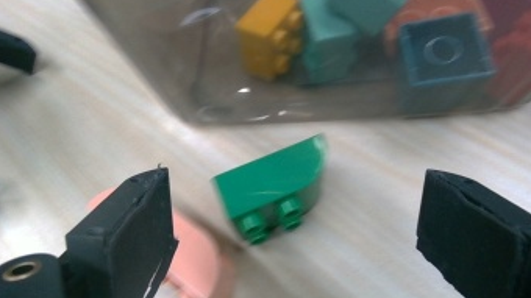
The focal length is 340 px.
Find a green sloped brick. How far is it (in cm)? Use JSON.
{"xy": [274, 189], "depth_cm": 13.1}
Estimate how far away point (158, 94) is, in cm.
16.0
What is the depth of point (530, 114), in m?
0.168
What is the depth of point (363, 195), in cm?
15.8
